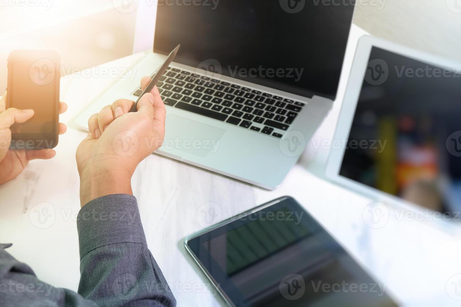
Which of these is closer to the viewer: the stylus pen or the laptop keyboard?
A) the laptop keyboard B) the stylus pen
B
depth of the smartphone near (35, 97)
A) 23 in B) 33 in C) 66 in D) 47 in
B
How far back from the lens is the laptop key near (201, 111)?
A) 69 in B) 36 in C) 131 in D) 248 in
B
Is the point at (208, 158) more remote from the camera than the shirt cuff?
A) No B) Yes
B
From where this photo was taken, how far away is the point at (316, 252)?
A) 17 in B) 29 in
B
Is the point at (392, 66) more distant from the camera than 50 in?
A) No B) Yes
A
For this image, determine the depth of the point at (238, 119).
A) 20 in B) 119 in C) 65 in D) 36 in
D
